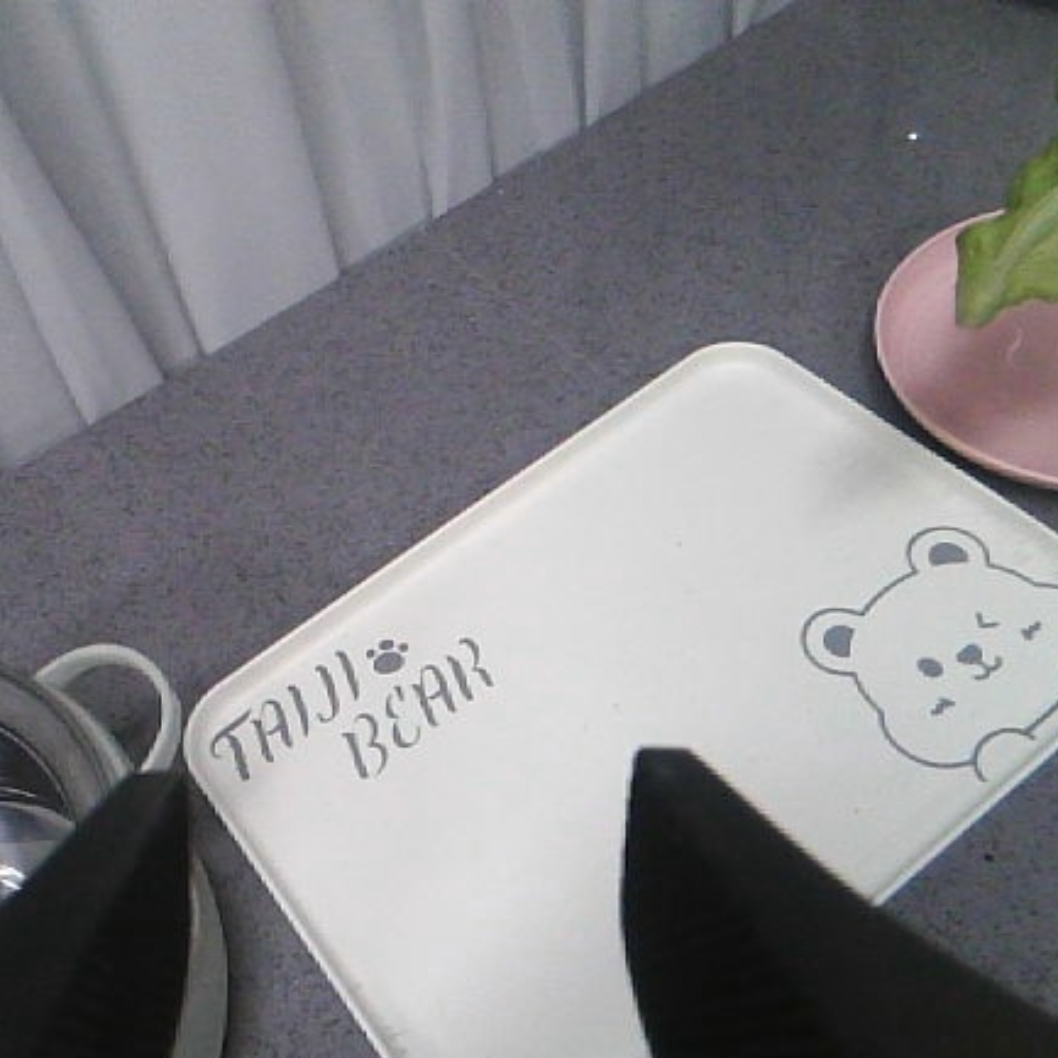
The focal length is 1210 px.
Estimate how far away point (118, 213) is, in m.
0.683
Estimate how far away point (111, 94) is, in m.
0.632
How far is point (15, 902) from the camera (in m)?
0.089
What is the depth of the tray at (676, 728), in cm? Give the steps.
Physical size: about 37.8 cm
Endpoints: (330, 976), (998, 499)
Size in the image = sqrt((998 - 330)^2 + (976 - 499)^2) = 821 px
Depth = focal length * physical size / size in the image = 1210 * 37.8 / 821 = 55.7 cm
